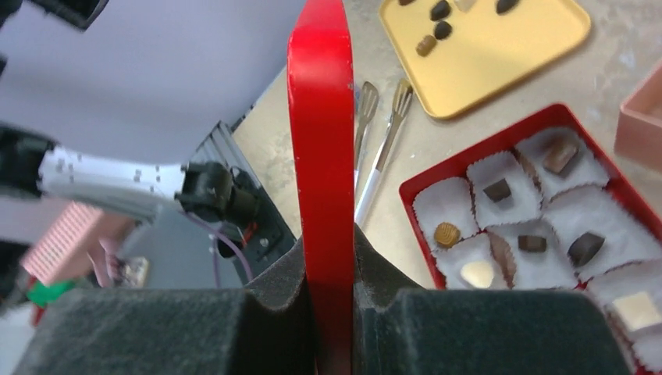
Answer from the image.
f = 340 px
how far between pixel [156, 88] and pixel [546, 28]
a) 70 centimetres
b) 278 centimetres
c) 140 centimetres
a
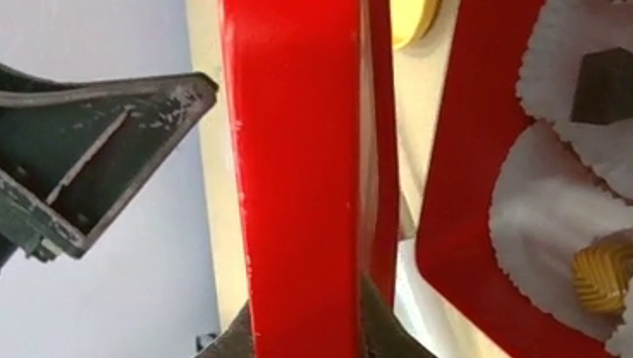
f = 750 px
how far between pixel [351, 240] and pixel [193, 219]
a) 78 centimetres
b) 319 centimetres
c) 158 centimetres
a
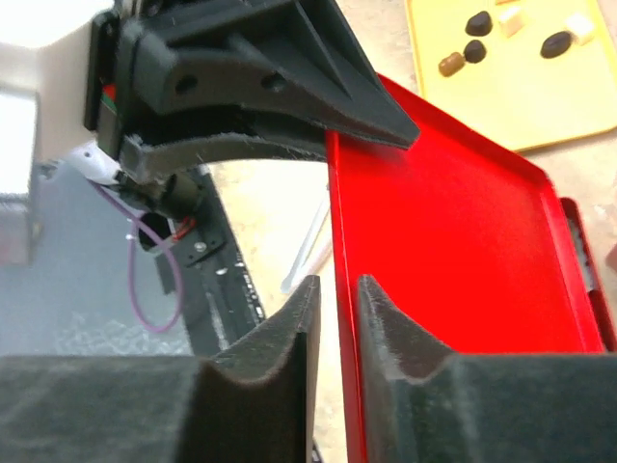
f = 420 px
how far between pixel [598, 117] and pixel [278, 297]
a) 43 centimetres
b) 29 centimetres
a
